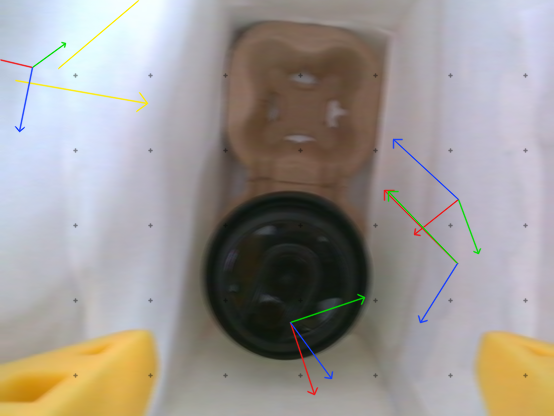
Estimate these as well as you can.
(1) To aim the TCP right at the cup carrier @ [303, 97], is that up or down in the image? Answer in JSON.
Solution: {"value": "up"}
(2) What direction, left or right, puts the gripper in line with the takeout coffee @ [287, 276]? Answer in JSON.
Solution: {"value": "left"}
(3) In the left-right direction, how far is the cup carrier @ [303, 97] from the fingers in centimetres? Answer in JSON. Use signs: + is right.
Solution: {"right_cm": -1.0}
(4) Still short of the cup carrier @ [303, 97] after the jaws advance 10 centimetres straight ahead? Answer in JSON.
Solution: {"value": true}
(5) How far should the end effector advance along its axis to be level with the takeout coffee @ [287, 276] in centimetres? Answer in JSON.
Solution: {"value_cm": 9.1}
